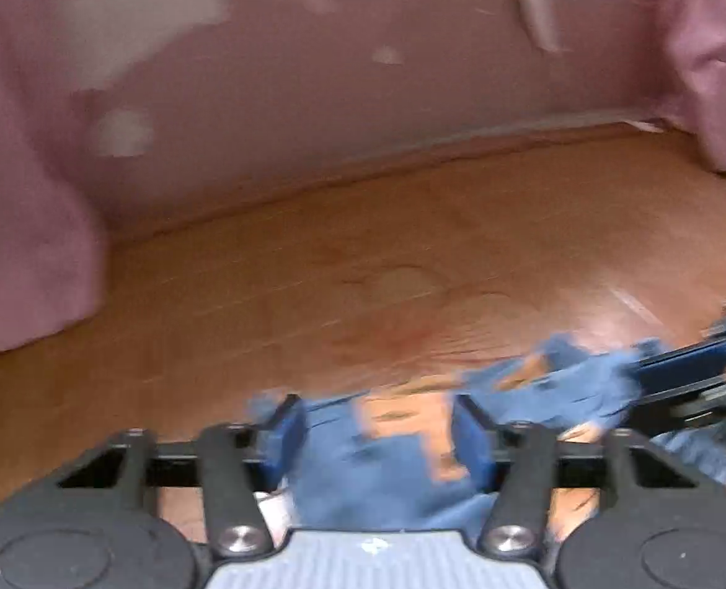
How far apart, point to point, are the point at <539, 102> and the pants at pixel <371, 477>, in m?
~0.634m
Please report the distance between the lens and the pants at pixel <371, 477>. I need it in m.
~0.213m
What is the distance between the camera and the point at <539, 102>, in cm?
~63.6cm
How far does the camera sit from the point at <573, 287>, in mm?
~336mm
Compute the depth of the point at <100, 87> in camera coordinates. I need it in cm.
~43.1cm
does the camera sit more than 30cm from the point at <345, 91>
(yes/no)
Yes
